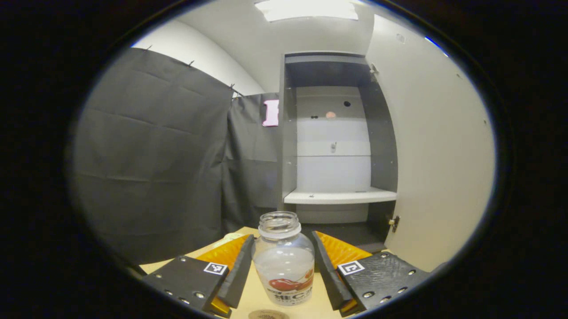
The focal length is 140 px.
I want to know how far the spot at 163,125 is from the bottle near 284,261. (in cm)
99.6 cm
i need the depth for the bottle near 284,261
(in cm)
9.7 cm
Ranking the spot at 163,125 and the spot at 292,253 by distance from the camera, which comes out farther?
The spot at 163,125
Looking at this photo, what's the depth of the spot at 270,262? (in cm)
9.7 cm
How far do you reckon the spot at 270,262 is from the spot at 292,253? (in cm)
2.3 cm
